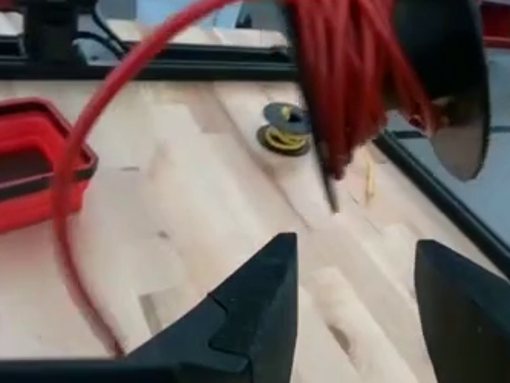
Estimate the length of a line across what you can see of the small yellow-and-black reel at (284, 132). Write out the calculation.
Physical size ≈ 6.5 cm
Edge pixels: (284, 103), (284, 155)
Size in the image = 155 − 103 = 52 px
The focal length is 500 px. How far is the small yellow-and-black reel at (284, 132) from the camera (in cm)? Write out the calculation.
Depth = focal length × physical size ÷ size in the image = 500 × 6.5 ÷ 52 = 62.5 cm
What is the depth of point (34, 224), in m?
0.40
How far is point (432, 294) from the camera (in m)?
0.09
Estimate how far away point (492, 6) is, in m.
3.12
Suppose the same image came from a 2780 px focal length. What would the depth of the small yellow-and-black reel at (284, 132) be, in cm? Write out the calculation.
Depth = focal length × physical size ÷ size in the image = 2780 × 6.5 ÷ 52 = 347.5 cm
